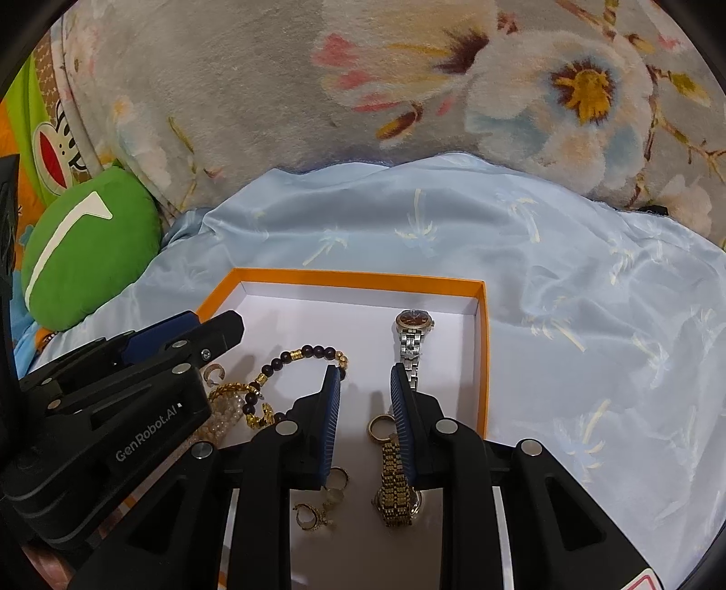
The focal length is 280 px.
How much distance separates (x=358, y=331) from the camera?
19.6cm

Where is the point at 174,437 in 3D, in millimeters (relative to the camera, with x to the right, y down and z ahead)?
(-57, 40, 63)

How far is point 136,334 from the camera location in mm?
113

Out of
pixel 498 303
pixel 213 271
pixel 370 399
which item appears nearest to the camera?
pixel 370 399

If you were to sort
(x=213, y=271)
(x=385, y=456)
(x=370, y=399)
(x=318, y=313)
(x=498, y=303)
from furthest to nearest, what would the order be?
1. (x=213, y=271)
2. (x=318, y=313)
3. (x=498, y=303)
4. (x=370, y=399)
5. (x=385, y=456)

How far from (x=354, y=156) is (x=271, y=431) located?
11.37 inches

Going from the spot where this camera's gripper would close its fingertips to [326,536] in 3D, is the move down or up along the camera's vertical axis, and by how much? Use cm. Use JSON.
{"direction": "down", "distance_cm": 7.7}

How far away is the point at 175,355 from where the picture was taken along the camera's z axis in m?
0.083

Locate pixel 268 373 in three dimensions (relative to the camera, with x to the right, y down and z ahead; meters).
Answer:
(-0.064, 0.046, 0.176)

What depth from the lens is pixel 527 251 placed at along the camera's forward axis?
0.587ft

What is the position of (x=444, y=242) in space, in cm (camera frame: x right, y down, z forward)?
(6.1, -4.9, 20.7)

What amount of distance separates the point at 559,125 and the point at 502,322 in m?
0.205

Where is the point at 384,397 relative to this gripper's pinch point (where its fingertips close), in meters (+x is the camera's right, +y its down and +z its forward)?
(0.010, 0.017, 0.028)

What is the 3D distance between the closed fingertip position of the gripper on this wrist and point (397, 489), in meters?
0.054

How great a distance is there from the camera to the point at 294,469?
6.5cm

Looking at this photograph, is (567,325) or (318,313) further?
(318,313)

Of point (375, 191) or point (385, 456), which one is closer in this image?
point (385, 456)

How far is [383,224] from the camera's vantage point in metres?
0.232

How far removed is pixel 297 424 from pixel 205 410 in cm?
3.1

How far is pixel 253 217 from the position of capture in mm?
286

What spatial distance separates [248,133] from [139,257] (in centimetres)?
26.5

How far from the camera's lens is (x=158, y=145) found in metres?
0.282

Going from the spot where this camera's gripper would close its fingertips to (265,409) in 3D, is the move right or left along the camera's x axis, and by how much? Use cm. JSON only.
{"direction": "left", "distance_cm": 6.0}

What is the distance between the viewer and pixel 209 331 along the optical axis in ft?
0.377

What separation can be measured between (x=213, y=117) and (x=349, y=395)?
344 millimetres

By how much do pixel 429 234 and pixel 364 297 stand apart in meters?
0.072

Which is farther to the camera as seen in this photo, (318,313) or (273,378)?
(318,313)
